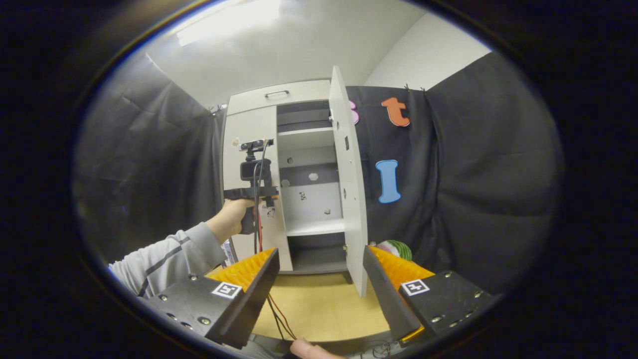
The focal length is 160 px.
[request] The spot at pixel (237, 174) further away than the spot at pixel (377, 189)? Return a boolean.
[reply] False
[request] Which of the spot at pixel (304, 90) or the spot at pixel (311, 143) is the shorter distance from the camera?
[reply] The spot at pixel (304, 90).
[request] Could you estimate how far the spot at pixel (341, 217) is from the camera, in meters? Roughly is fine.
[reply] 0.91 m.
